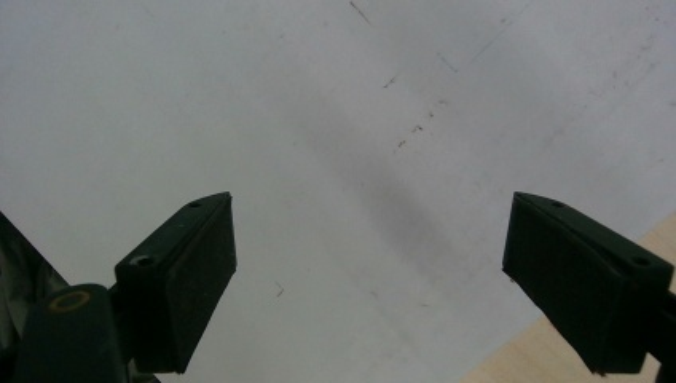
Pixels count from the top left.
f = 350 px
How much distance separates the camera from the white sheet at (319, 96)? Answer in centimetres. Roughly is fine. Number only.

19

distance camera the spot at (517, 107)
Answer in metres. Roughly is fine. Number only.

0.17

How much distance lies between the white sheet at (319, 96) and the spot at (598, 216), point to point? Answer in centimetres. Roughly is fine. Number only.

15

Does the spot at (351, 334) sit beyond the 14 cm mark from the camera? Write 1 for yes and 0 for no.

1

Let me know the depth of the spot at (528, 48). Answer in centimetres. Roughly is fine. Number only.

17

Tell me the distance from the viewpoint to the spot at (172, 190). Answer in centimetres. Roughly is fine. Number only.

20

